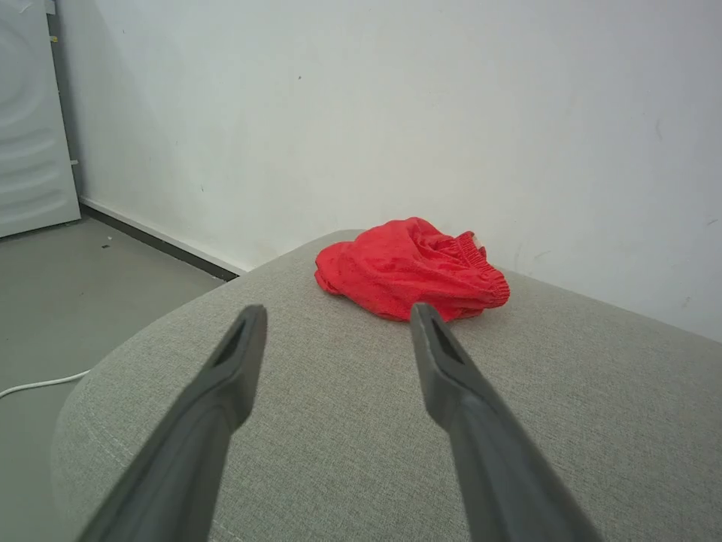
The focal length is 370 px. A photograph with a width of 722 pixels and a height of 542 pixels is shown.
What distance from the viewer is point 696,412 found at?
0.990ft

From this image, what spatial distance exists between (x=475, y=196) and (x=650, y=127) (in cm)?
27.2

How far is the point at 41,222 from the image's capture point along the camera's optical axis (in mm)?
1289

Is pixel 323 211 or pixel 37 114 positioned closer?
pixel 323 211

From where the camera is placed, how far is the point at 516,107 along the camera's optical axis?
1.977ft

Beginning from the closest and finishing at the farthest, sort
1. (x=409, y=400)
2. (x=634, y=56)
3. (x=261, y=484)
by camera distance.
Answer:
(x=261, y=484) → (x=409, y=400) → (x=634, y=56)

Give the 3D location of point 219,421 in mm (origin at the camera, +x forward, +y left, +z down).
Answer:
(73, 28, 30)

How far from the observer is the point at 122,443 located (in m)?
0.256

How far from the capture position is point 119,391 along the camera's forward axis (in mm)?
298

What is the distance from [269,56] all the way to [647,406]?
34.21 inches

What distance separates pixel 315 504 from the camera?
0.225m

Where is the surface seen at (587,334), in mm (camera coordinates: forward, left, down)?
(390, -235, 66)

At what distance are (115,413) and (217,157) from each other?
0.842 m

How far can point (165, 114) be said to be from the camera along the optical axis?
1.025 meters

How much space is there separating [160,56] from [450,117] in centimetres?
81.2

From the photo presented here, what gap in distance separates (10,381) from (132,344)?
2.076 ft

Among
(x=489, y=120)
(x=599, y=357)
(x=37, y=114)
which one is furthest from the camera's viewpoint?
(x=37, y=114)

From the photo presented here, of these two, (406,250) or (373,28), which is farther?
(373,28)

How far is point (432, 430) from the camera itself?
26.8 centimetres

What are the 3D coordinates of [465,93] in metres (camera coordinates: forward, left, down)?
(0.632, -0.178, -0.304)

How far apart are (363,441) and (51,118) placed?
1.554 metres

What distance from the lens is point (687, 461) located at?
25.8 cm

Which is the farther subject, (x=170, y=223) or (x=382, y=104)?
(x=170, y=223)
